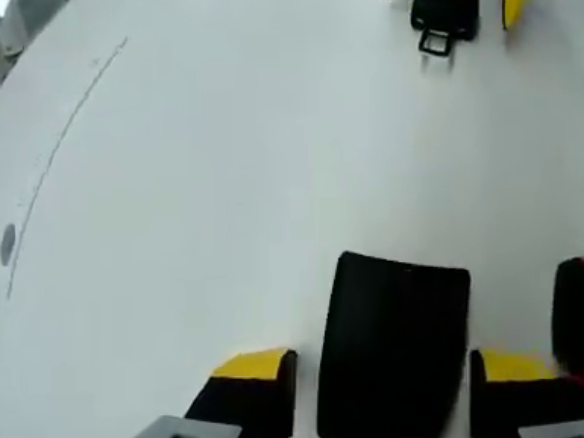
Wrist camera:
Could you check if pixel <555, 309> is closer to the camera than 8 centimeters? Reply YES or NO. NO
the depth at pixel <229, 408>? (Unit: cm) 7.8 centimeters
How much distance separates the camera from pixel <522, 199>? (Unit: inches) 5.2 inches
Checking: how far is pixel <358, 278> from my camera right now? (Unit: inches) 4.4 inches
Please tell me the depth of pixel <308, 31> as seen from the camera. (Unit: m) 0.221 meters
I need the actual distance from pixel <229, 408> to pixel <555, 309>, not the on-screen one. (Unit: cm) 13.5 centimeters
